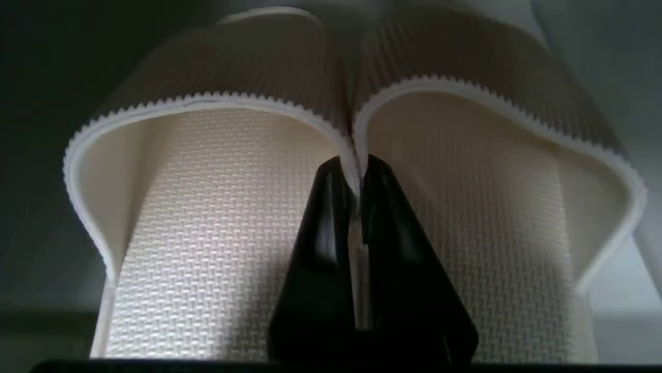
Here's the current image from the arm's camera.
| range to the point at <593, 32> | 25.2 cm |
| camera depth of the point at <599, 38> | 25.3 cm |
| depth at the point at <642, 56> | 23.9 cm |
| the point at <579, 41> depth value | 25.8 cm |
